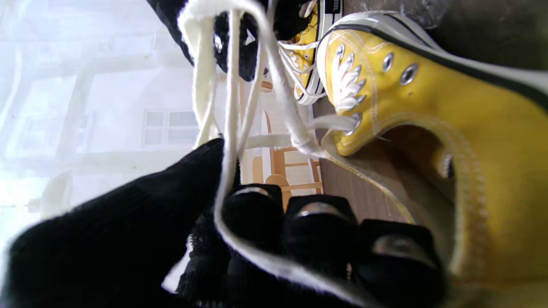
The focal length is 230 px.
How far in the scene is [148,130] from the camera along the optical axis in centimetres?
50.9

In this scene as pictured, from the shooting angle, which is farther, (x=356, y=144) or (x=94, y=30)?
(x=94, y=30)

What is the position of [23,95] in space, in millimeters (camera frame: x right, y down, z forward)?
(-545, -160, 515)

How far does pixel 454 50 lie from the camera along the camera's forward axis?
0.12 meters

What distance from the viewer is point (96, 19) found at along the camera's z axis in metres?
0.56

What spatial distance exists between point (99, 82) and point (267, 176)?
0.44 meters

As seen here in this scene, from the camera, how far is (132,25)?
1.860 ft

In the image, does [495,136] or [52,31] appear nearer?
[495,136]

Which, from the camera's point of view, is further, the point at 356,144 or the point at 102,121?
the point at 102,121

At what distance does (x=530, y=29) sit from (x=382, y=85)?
5.3 cm

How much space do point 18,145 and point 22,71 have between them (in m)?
0.18

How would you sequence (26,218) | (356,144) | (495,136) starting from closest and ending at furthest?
(495,136), (356,144), (26,218)

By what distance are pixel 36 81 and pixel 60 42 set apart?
108 mm

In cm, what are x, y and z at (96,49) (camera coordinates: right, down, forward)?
(-39.9, -27.6, 54.7)

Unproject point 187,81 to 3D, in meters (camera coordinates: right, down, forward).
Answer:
(-0.180, -0.195, 0.536)

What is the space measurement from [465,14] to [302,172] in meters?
0.37

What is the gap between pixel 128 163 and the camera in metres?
0.49

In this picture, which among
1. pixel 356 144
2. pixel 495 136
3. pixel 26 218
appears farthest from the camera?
pixel 26 218

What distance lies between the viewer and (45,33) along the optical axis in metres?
0.55

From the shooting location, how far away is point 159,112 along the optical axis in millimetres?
517

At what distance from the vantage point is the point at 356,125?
12.0 centimetres

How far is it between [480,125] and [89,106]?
2.136 feet

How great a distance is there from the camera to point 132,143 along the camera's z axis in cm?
50.3
